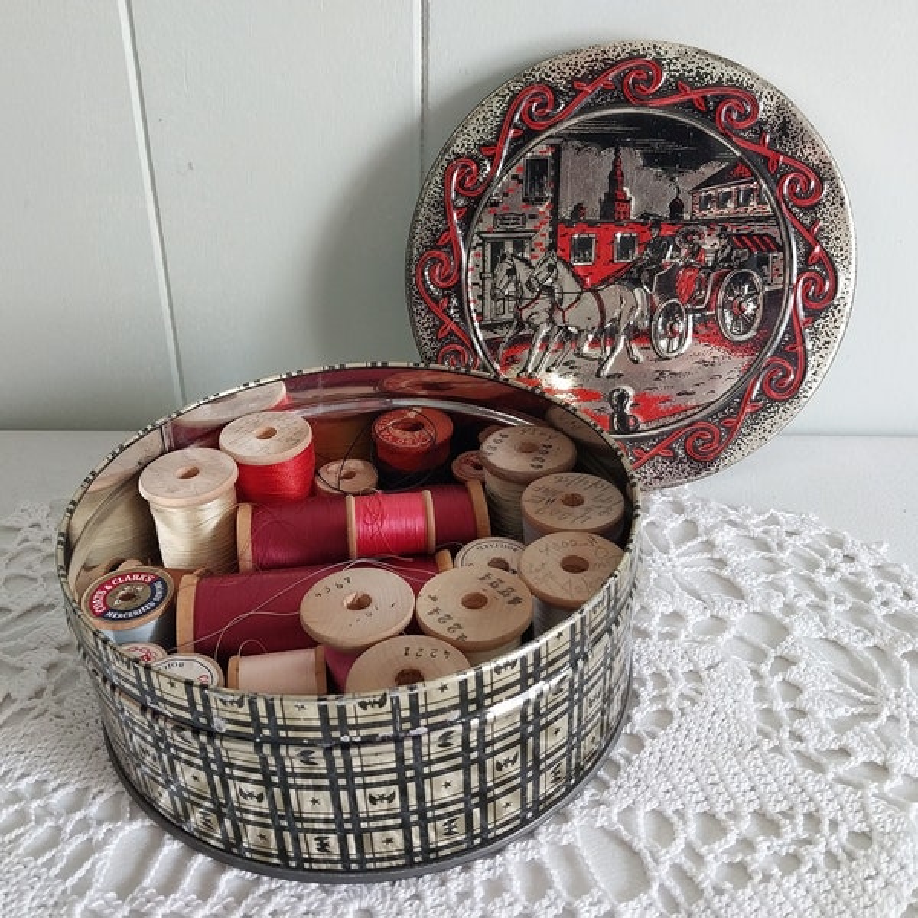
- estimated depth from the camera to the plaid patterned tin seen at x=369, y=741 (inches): 16.5
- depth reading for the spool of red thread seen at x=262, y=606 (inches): 19.1
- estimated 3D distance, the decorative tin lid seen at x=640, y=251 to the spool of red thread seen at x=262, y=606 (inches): 7.4
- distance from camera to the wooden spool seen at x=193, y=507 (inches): 20.1
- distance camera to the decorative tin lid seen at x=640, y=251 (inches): 21.8
